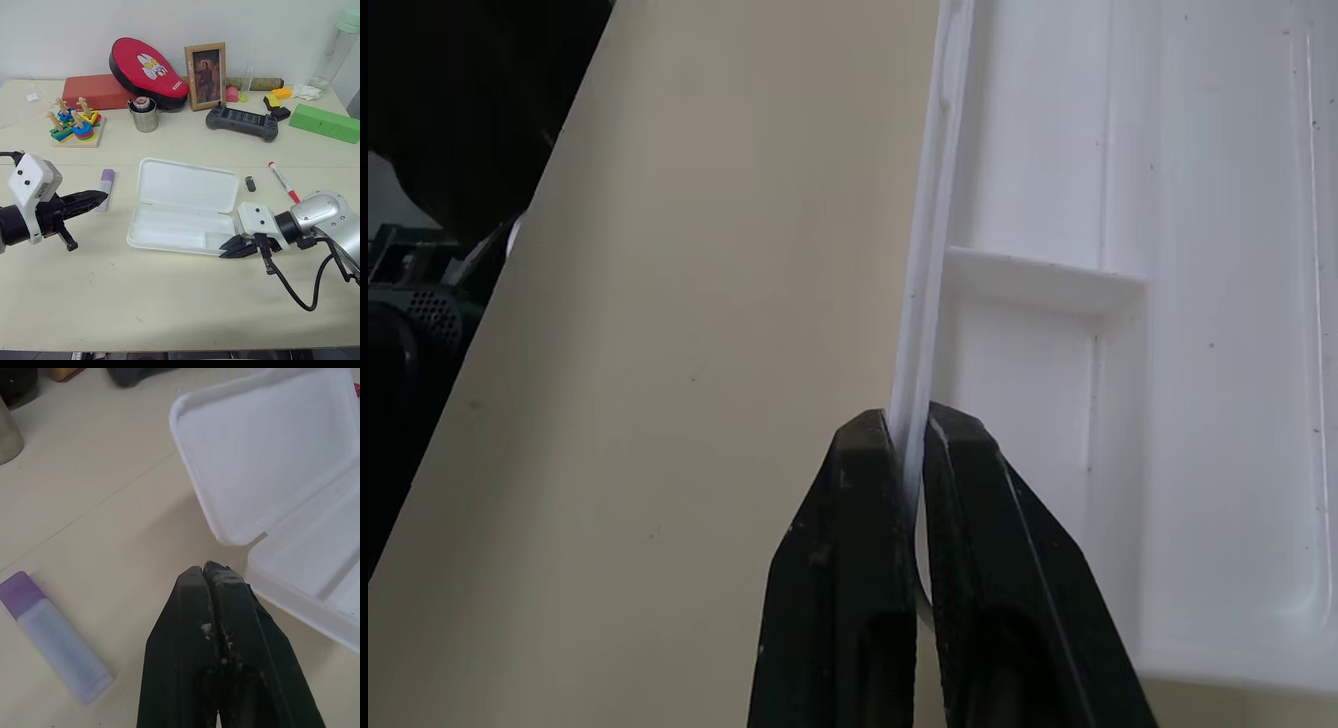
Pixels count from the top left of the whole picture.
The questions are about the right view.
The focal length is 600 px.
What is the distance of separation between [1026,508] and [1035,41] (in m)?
0.14

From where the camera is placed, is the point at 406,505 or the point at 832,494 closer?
the point at 832,494

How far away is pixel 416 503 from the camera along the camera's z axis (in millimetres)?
161

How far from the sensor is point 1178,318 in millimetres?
134

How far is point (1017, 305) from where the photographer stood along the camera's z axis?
137 millimetres

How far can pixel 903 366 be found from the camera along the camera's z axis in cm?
10.2

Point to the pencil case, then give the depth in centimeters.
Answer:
(1156, 272), 13.7 centimeters

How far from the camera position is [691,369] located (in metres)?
0.17

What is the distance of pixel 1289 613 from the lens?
0.384 ft

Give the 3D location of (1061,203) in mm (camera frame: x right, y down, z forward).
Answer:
(52, -39, 143)

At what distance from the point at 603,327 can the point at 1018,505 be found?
14.4cm

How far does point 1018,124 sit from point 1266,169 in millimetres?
61

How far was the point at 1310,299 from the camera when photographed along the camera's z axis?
137mm

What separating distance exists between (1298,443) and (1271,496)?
1.4 cm

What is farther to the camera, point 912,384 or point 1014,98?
point 1014,98

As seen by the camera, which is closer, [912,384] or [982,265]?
[912,384]

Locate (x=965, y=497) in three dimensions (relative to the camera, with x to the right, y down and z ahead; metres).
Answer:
(0.014, 0.016, 0.070)

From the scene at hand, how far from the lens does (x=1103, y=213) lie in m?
0.14
